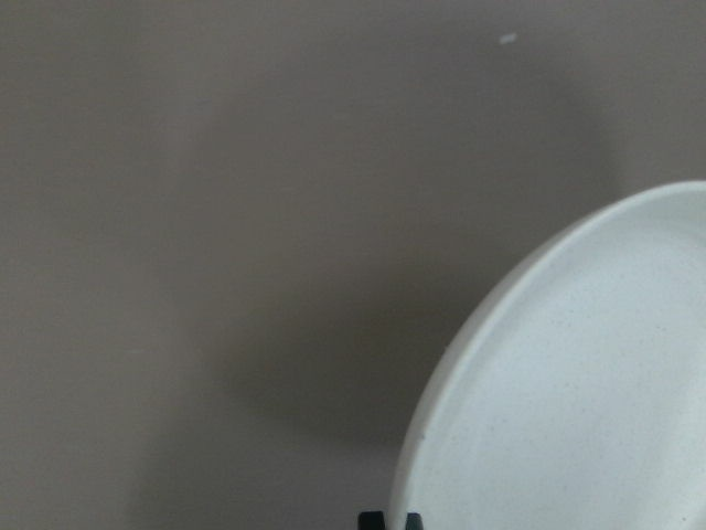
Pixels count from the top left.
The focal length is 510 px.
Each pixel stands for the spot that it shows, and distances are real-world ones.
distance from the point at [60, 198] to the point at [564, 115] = 218 mm.
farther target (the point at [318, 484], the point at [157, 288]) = The point at [318, 484].
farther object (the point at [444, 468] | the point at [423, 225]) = The point at [423, 225].
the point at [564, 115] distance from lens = 241 mm.
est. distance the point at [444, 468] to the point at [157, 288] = 127 mm.
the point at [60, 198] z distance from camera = 186 mm.
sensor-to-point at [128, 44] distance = 177 mm.
